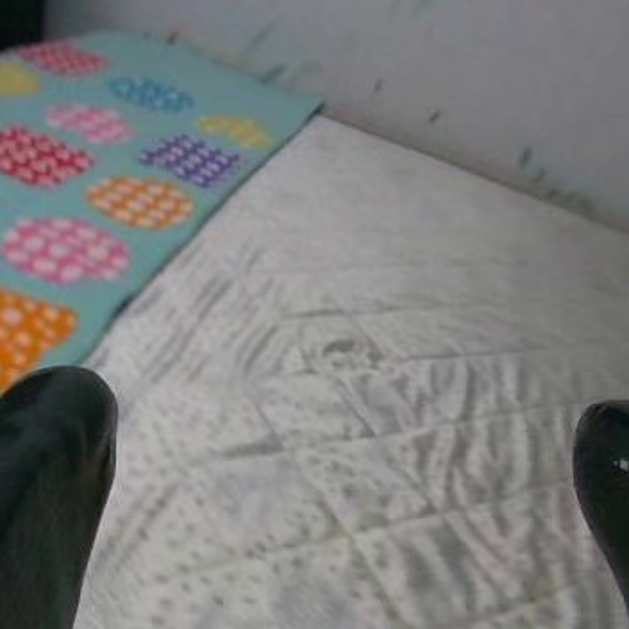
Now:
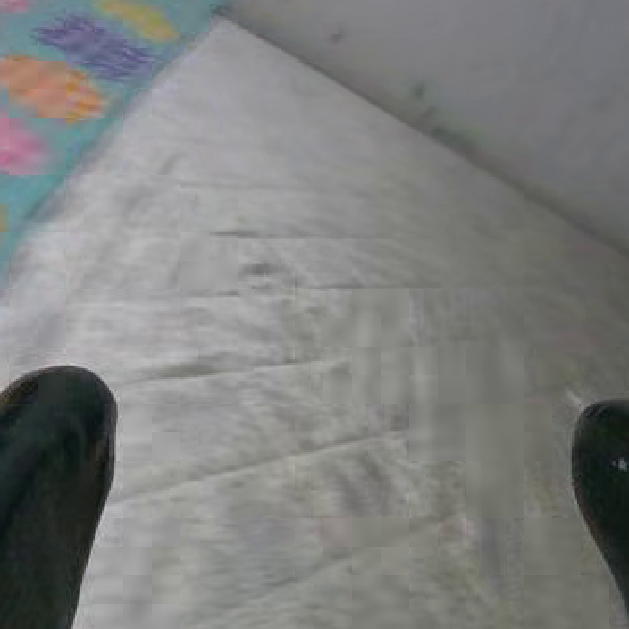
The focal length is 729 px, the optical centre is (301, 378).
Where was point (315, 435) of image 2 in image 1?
[388, 510]
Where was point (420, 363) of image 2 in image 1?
[519, 430]
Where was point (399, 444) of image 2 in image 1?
[486, 517]
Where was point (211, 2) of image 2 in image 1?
[306, 106]
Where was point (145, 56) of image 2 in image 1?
[237, 161]
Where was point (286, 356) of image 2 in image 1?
[362, 431]
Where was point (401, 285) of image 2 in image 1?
[501, 350]
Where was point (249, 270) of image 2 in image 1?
[329, 348]
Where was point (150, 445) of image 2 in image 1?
[206, 525]
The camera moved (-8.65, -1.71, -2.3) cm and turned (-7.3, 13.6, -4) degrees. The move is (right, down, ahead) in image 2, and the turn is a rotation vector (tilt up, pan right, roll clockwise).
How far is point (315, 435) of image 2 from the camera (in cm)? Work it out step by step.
Same point in image 1: (388, 510)
Lens distortion: small
Without the rotation = (388, 510) rotated by (7.3, -13.6, 4) degrees = (208, 415)
Shift in x = 208 - 315 = -107 px
Pixels from centre = 208 - 301 = -93 px
Depth = (focal length · move right - pixels from centre · move ahead) / shift = (729 · (-8.65) - (-93) · (-2.3)) / (-107) = (-6305.85 - 213.9) / (-107) = -6519.75 / (-107) = 60.9 cm
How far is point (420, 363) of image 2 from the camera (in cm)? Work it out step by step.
Same point in image 1: (519, 430)
Lens distortion: small
Without the rotation = (519, 430) rotated by (7.3, -13.6, 4) degrees = (339, 345)
Shift in x = 339 - 420 = -81 px
Pixels from centre = 339 - 301 = 38 px
Depth = (focal length · move right - pixels from centre · move ahead) / shift = (729 · (-8.65) - 38 · (-2.3)) / (-81) = (-6305.85 - (-87.4)) / (-81) = -6218.45 / (-81) = 76.8 cm
